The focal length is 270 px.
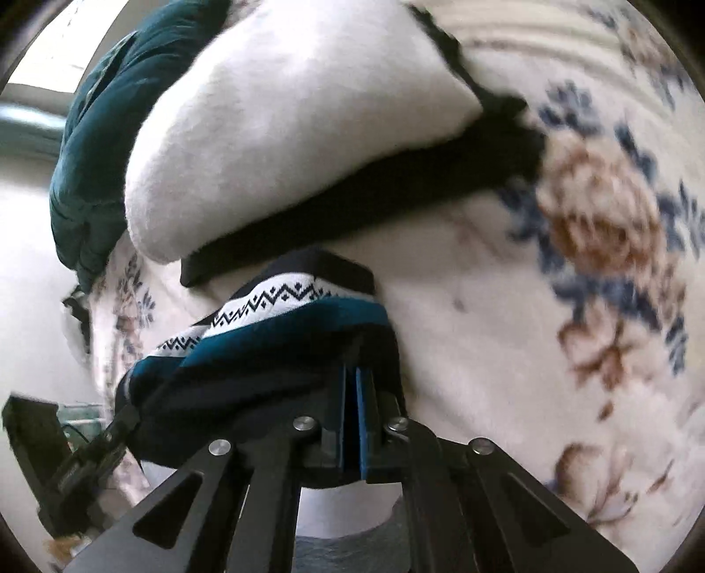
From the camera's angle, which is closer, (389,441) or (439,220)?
(389,441)

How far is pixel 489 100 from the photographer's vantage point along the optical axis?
150 millimetres

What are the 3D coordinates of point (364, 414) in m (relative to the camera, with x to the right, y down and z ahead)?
(0.005, 0.040, 0.087)

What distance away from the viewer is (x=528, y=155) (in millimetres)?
145

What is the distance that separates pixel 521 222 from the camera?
0.148 metres

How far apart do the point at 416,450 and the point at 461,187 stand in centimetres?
16.3

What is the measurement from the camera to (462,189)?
0.536ft

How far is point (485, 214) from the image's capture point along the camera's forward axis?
0.158m

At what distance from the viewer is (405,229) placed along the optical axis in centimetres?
18.0

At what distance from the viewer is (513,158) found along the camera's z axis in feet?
0.487

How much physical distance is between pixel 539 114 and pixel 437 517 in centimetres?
26.2

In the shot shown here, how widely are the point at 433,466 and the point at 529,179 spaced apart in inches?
7.27

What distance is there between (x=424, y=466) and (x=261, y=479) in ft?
0.141

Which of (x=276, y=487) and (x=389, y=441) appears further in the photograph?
(x=389, y=441)

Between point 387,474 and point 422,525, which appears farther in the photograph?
point 387,474

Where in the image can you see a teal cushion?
[97,146]

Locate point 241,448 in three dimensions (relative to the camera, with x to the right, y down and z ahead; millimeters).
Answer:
(-34, 47, 70)

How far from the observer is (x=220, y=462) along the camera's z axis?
6.0 cm
